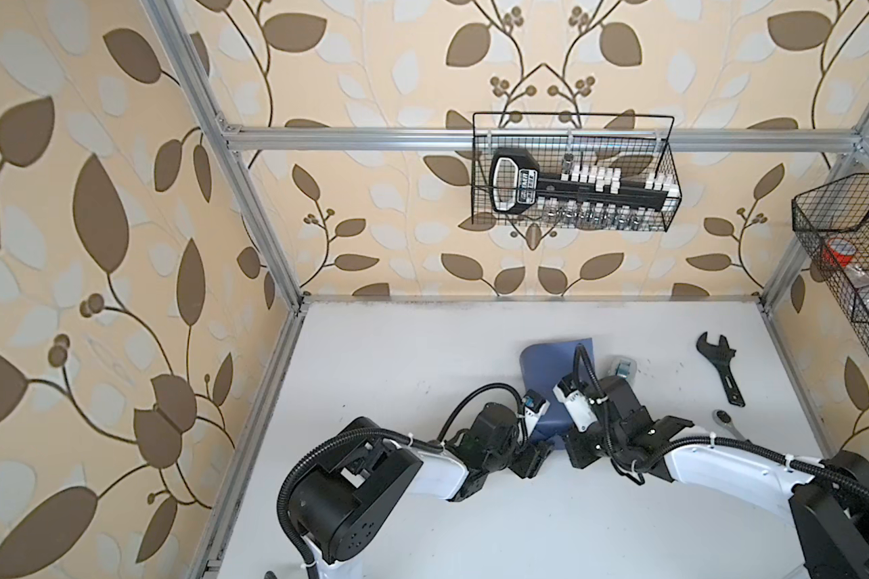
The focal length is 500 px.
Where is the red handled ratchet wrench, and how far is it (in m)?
(719, 415), 1.003 m
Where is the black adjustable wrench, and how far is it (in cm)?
(721, 354), 110.7 cm
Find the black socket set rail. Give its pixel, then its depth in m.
(518, 182), 0.851 m
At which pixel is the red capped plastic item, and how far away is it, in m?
(838, 247), 0.895 m
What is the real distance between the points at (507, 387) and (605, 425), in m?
0.215
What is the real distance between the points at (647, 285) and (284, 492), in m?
0.991
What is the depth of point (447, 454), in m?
0.698
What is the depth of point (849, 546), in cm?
44.9
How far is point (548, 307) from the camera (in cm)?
121.9
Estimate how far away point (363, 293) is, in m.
1.254
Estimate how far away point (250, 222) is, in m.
1.064
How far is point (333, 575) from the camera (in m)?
0.547
